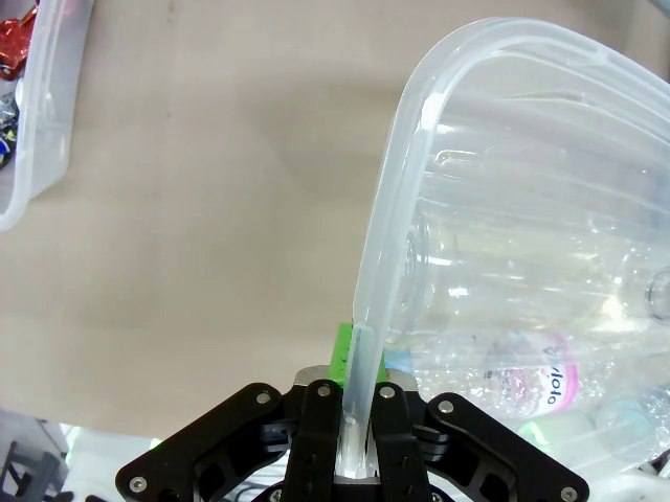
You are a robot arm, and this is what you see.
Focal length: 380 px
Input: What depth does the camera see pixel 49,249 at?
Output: 279 mm
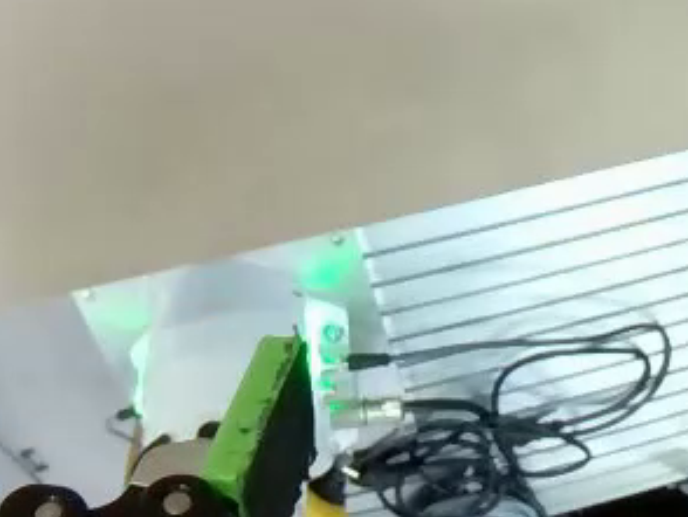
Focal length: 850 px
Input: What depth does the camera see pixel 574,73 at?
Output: 448 mm
